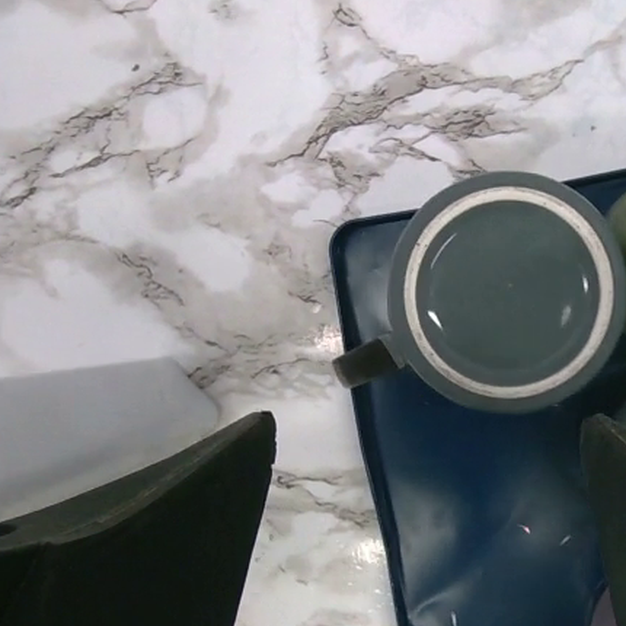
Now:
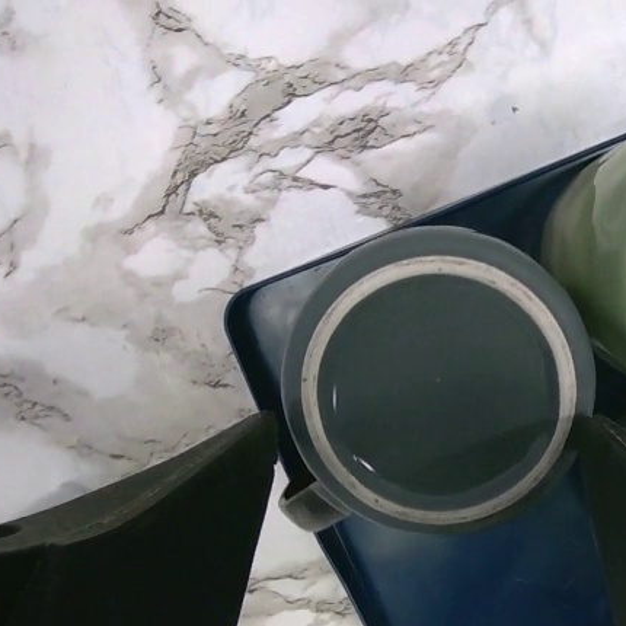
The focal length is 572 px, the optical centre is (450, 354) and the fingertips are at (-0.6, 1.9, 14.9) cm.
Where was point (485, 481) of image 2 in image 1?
[526, 366]
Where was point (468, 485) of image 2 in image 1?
[510, 365]
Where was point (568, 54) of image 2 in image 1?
out of view
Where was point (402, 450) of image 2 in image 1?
[468, 328]
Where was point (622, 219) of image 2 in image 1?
out of view
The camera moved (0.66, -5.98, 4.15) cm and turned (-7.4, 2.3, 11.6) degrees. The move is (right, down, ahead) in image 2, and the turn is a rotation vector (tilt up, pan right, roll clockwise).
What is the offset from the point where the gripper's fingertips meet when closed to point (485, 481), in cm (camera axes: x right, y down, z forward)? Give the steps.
Same point in image 1: (526, 366)
Lens distortion: small
With the camera's turn undone = (526, 366) rotated by (7.4, -2.3, -11.6) degrees = (497, 279)
Shift in y = 279 - 481 = -202 px
Pixels from centre = 279 - 354 = -75 px
Depth = (focal length * move down - pixels from centre * move ahead) / shift = (572 * (-5.98) - (-75) * 4.15) / (-202) = (-3420.56 - (-311.25)) / (-202) = -3109.31 / (-202) = 15.4 cm
Right of the camera = (x - centre x) * depth / focal length = (485 - 450) * 15.4 / 572 = 0.9 cm
Down from the camera = (y - centre y) * depth / focal length = (481 - 354) * 15.4 / 572 = 3.4 cm
From the fingertips = (right, down, depth) - fingertips = (0.9, 3.4, 15.4) - (-0.6, 1.9, 14.9) = (1.5, 1.5, 0.5) cm
Would closing now pinch that exact spot? maybe
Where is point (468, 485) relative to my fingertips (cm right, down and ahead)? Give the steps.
Same point in image 1: (510, 365)
Lens distortion: small
With the camera's turn undone = (510, 365) rotated by (7.4, -2.3, -11.6) degrees = (481, 281)
Shift in y = 281 - 485 = -204 px
Pixels from centre = 281 - 354 = -73 px
Depth = (focal length * move down - pixels from centre * move ahead) / shift = (572 * (-5.98) - (-73) * 4.15) / (-204) = (-3420.56 - (-302.95)) / (-204) = -3117.61 / (-204) = 15.3 cm
Right of the camera = (x - centre x) * depth / focal length = (468 - 450) * 15.3 / 572 = 0.5 cm
Down from the camera = (y - centre y) * depth / focal length = (485 - 354) * 15.3 / 572 = 3.5 cm
From the fingertips = (right, down, depth) - fingertips = (0.5, 3.5, 15.3) - (-0.6, 1.9, 14.9) = (1.1, 1.6, 0.4) cm
Would closing now pinch that exact spot? maybe
